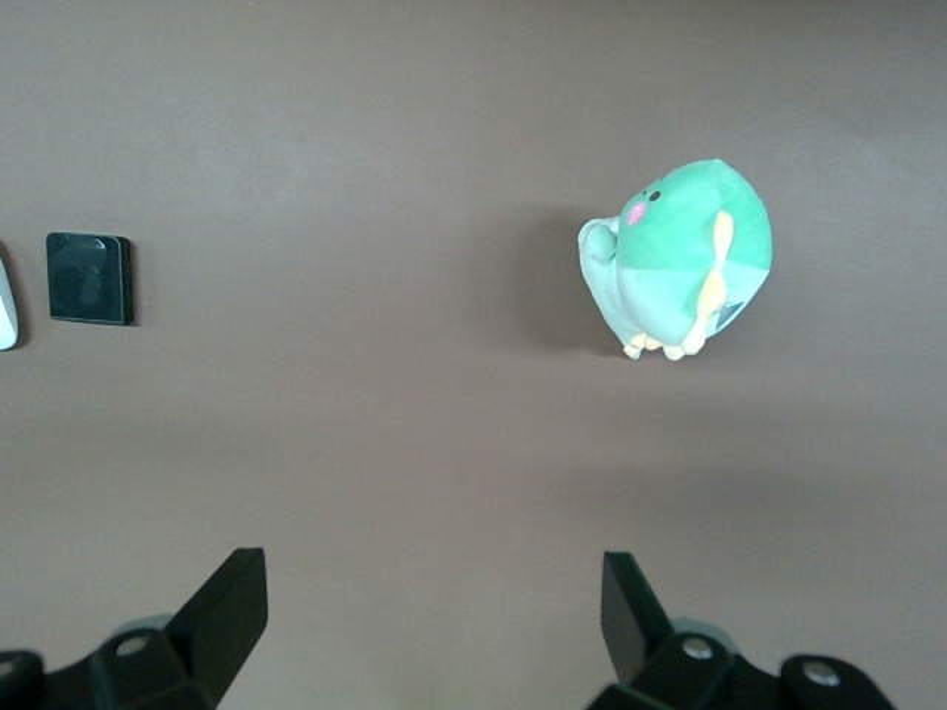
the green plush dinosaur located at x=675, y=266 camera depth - 372 mm
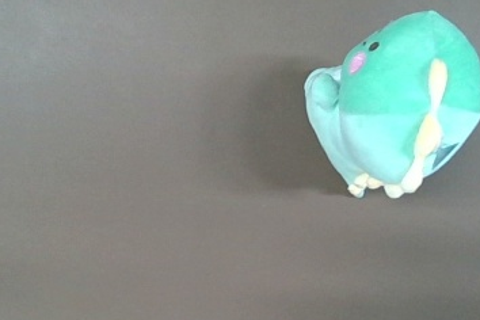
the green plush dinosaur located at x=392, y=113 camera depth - 367 mm
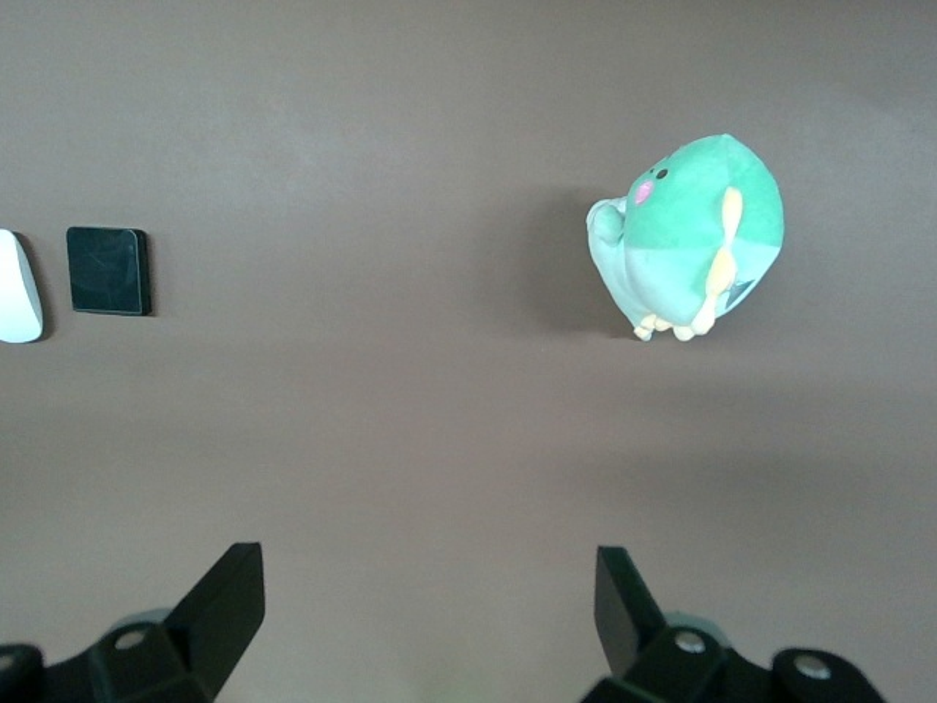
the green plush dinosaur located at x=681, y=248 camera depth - 362 mm
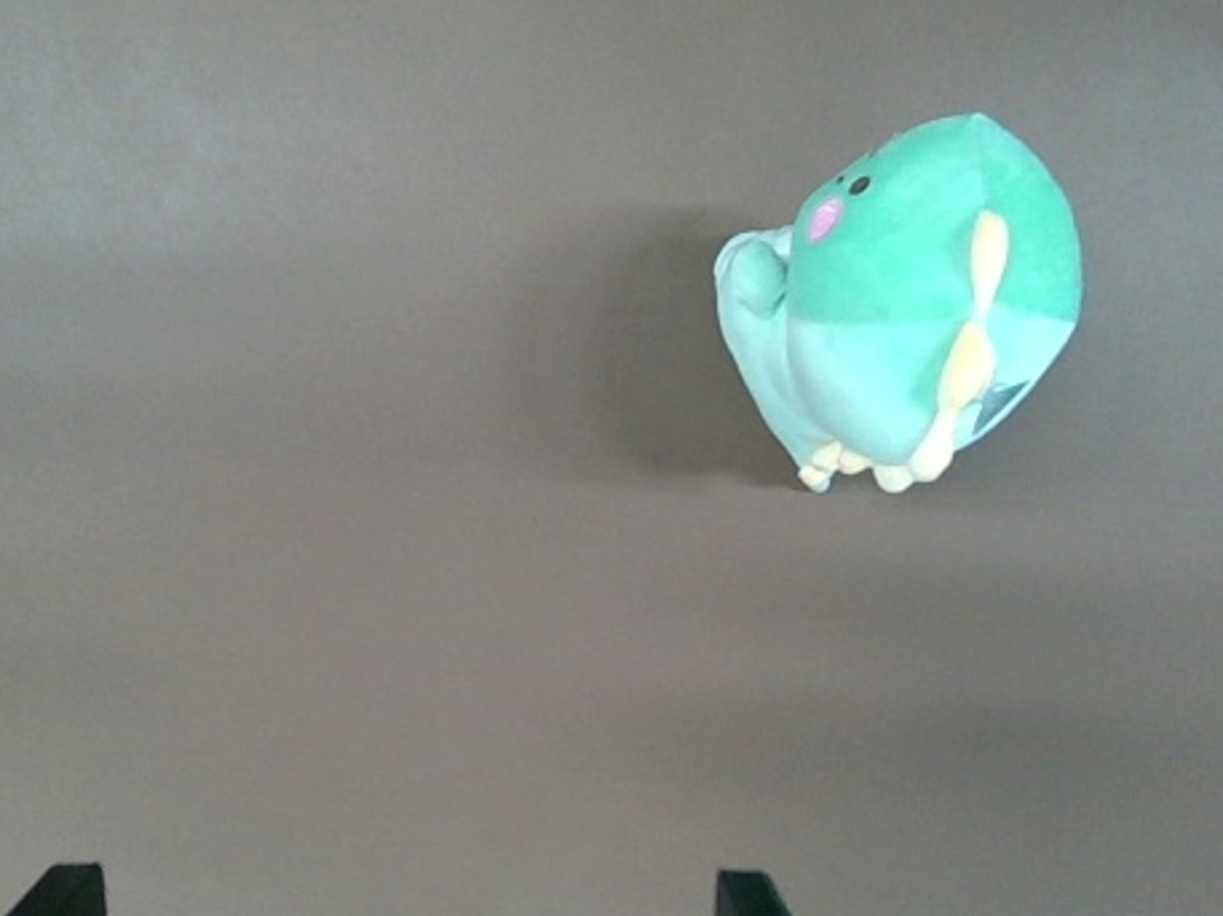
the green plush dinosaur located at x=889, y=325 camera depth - 363 mm
